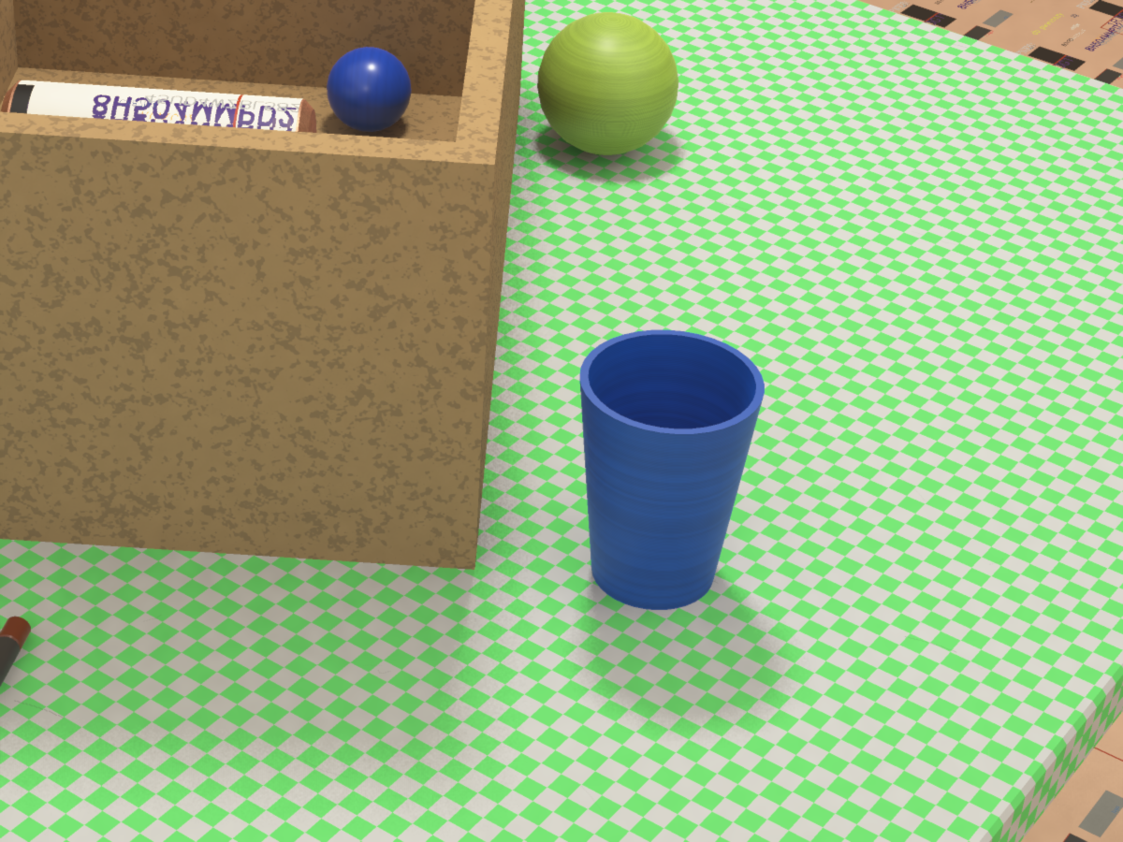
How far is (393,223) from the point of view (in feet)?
2.659

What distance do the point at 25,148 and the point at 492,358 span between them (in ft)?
0.761

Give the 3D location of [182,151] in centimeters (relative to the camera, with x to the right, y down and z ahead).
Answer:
(-12.4, -8.9, 79.7)

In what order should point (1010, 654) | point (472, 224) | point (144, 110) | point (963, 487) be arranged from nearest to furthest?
point (472, 224)
point (1010, 654)
point (963, 487)
point (144, 110)

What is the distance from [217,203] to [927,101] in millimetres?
520

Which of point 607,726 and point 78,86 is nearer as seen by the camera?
point 607,726

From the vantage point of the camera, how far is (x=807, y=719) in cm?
83.7

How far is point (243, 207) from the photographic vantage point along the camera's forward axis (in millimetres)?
809

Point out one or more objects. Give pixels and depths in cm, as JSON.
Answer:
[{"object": "cup", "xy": [663, 471], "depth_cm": 83.6}]

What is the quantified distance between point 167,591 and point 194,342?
0.096 meters

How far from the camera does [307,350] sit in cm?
84.1

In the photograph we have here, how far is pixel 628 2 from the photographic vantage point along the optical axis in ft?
4.260

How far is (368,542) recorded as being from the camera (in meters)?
0.888

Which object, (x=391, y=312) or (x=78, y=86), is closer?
(x=391, y=312)

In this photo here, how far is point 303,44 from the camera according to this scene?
3.866 feet

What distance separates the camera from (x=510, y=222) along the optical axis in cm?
110.2

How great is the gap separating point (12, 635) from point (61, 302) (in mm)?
116

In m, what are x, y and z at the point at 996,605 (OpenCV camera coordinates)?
(0.160, 0.068, 0.895)
